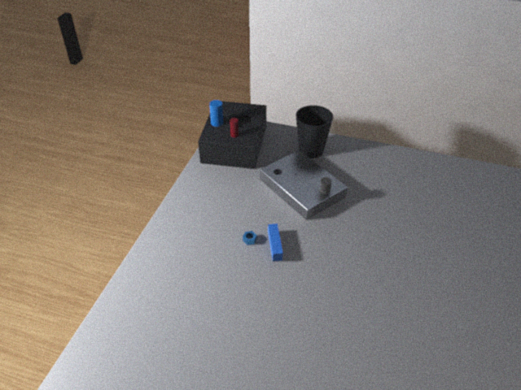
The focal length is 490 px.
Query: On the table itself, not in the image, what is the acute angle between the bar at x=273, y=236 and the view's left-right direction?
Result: Approx. 84°
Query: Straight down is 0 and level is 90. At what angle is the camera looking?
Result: Approx. 47°
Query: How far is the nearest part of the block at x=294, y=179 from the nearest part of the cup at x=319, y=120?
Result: Approx. 16 mm
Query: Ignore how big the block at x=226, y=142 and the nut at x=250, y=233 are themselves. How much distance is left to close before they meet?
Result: Approx. 211 mm
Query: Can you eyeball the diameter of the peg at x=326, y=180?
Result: Approx. 24 mm
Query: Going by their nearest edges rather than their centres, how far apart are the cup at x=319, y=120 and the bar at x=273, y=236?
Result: Approx. 251 mm
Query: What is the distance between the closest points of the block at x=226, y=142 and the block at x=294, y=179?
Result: Approx. 36 mm
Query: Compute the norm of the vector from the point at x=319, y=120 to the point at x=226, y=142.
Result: Approx. 239 mm
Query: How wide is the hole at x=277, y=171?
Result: Approx. 20 mm
